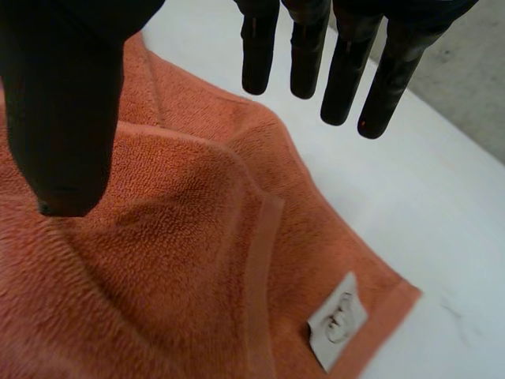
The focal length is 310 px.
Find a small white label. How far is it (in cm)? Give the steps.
Pixel: (338, 320)
Edge pixels: (319, 307), (355, 333)
Size in the image = sqrt((355 - 319)^2 + (333 - 307)^2) = 44 px
Real size: about 2.8 cm
Depth = focal length * real size / size in the image = 310 * 2.8 / 44 = 19.7 cm
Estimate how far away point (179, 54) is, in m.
0.319
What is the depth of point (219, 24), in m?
0.402
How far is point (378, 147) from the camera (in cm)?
35.5
